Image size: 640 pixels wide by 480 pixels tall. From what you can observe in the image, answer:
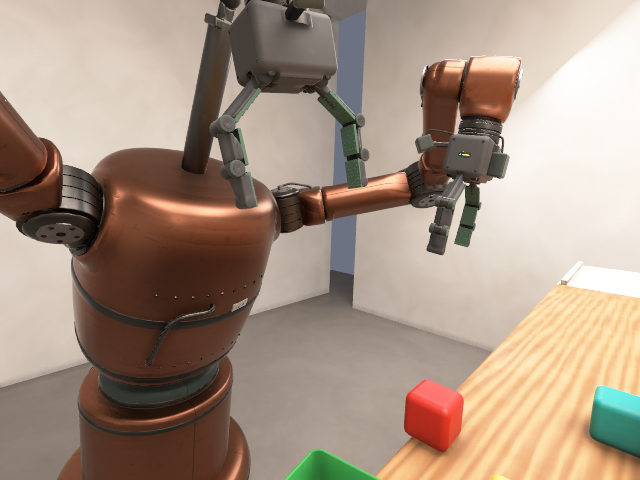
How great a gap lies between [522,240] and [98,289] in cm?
215.0

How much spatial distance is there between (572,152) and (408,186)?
155.0 cm

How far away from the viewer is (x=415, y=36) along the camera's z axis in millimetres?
2372

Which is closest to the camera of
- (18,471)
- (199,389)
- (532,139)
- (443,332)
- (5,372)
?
(199,389)

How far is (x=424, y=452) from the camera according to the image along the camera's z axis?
13.67 inches

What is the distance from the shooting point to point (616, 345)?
62.4cm

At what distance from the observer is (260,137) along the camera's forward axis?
8.446 ft

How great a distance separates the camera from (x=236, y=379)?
1.769 m

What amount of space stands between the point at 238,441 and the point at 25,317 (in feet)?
4.529

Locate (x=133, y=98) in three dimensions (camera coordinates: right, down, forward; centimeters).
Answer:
(-106.3, -80.6, 191.0)

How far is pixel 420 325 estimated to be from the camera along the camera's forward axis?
2520 millimetres

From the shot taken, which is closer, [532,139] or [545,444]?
[545,444]

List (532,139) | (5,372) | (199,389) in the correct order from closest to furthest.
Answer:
(199,389), (5,372), (532,139)

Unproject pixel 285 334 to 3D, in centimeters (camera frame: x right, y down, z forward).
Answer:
(-24.2, 66.3, 235.2)

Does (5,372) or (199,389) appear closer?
(199,389)

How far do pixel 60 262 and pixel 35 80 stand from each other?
35.06 inches

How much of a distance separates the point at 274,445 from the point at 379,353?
975 millimetres

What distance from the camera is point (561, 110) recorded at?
6.044ft

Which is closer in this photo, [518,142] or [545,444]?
[545,444]

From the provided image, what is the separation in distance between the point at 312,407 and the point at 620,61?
2.264 m

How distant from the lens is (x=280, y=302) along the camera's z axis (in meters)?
2.925

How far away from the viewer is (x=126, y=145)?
191.1 centimetres

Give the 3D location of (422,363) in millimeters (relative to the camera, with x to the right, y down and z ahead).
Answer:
(612, 738, 2003)
